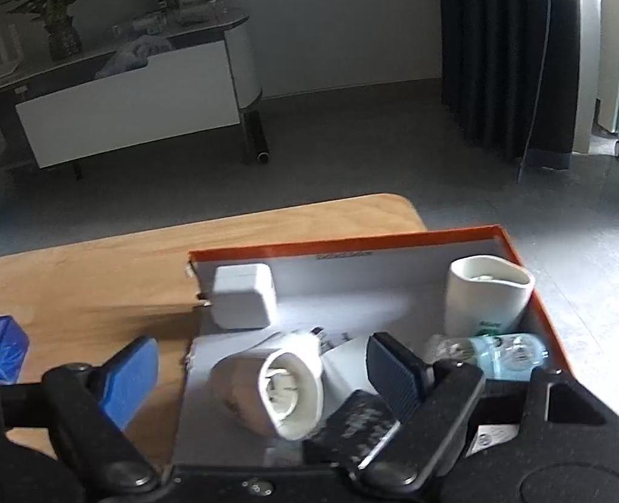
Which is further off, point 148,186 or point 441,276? Point 148,186.
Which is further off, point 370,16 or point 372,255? Point 370,16.
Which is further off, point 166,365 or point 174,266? Point 174,266.
